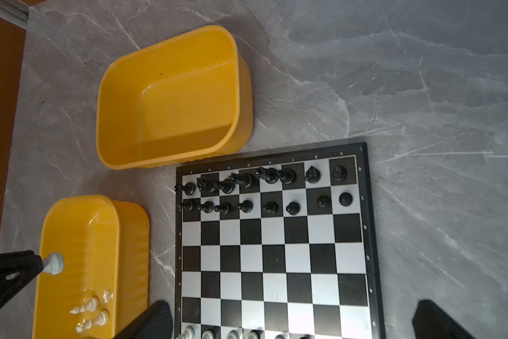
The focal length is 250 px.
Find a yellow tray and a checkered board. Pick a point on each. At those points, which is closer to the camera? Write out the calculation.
Yellow tray: pixel (96, 229), depth ≈ 44.4 cm
Checkered board: pixel (274, 274), depth ≈ 31.9 cm
Compare the depths: 31.9 < 44.4
Closer: checkered board
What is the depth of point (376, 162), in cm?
31.3
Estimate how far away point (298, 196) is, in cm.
32.2
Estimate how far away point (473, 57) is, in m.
0.294
